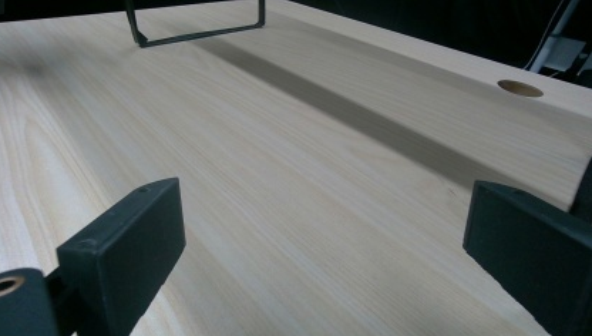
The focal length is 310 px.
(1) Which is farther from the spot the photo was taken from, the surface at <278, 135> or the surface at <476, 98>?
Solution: the surface at <476, 98>
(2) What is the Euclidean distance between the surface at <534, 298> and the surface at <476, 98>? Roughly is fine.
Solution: 47 cm
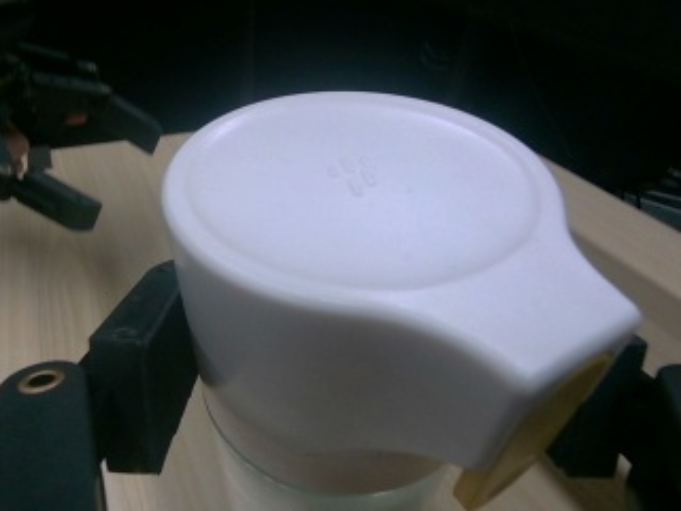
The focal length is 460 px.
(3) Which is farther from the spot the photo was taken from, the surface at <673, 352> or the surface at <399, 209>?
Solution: the surface at <673, 352>
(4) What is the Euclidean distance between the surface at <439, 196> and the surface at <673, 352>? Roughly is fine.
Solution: 45 cm
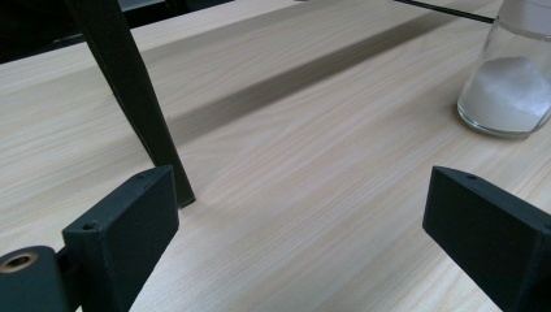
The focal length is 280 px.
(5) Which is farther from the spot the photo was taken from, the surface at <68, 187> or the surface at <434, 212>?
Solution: the surface at <68, 187>
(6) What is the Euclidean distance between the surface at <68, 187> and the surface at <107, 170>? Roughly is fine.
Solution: 4 cm
